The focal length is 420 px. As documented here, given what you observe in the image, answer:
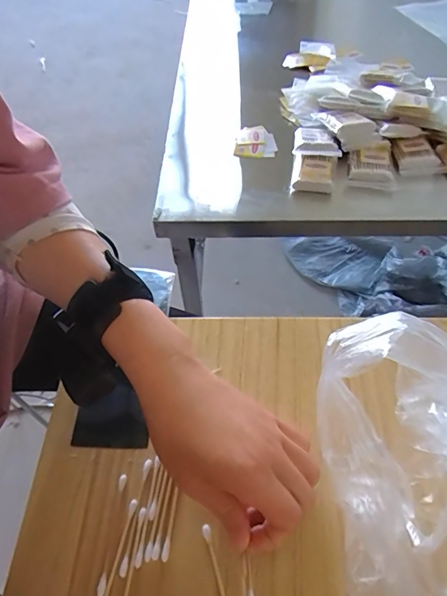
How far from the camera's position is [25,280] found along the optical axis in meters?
0.318

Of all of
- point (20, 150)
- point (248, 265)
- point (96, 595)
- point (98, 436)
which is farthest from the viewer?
point (248, 265)

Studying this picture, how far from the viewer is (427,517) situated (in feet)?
0.898

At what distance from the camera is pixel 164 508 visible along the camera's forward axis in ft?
0.965

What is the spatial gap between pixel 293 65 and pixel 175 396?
0.775m

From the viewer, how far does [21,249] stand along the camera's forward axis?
0.990 ft

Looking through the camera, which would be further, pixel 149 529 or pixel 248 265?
pixel 248 265

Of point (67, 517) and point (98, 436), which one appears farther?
point (98, 436)

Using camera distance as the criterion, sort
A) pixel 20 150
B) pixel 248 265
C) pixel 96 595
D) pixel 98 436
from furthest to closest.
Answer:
pixel 248 265, pixel 98 436, pixel 20 150, pixel 96 595

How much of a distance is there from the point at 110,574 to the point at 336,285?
882 millimetres

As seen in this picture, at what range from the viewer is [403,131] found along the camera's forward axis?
596 mm

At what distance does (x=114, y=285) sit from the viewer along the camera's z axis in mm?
290

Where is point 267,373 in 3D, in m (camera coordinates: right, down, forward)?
(0.037, 0.064, 0.356)

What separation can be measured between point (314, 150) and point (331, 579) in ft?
1.637

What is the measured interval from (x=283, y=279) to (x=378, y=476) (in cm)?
86.8

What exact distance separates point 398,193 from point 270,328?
1.077 ft

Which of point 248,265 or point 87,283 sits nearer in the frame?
point 87,283

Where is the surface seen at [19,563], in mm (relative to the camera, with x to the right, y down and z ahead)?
(-135, 176, 279)

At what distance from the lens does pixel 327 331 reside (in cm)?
38.4

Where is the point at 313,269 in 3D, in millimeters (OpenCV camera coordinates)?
(232, -73, 1081)

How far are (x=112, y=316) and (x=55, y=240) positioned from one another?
0.073 meters

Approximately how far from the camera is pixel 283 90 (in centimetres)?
71.4

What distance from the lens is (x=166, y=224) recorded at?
56.4 centimetres
